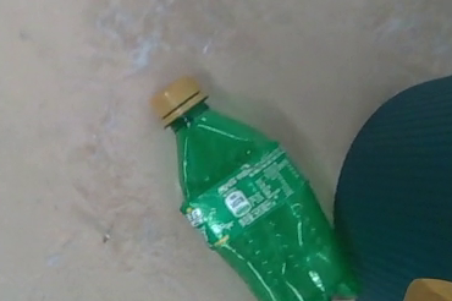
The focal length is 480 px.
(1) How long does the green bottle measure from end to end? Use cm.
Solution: 14.9 cm
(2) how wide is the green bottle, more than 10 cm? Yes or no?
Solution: No
